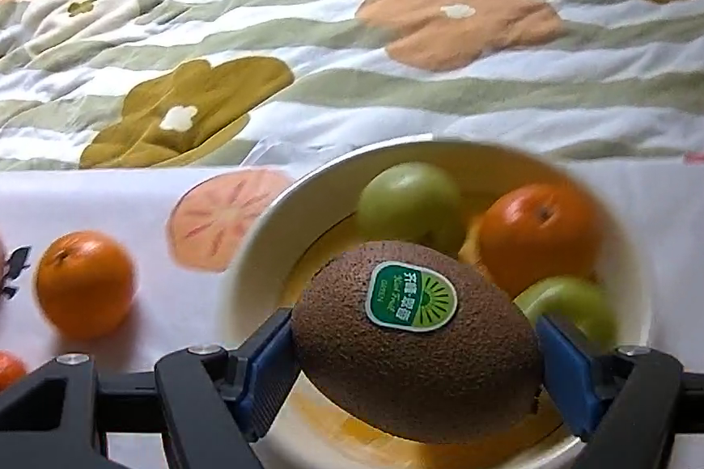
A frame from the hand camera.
| the brown kiwi span across | 0.055 meters. |
| depth to the brown kiwi | 0.115 meters. |
| viewer distance to the flowered quilt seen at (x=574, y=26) | 0.801 meters. |
